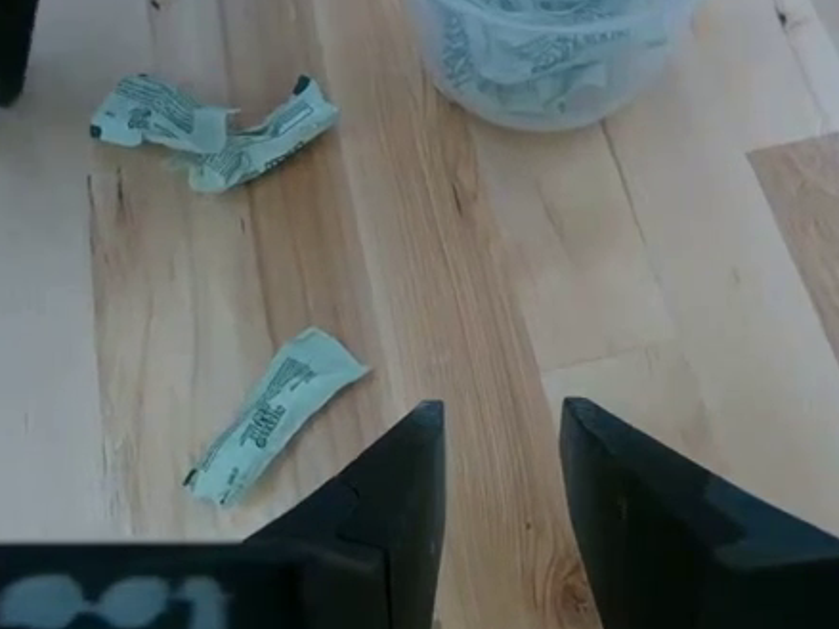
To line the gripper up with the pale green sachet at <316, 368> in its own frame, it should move 5.1 cm left and 2.1 cm down.
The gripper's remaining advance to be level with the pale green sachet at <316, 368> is 7.2 cm.
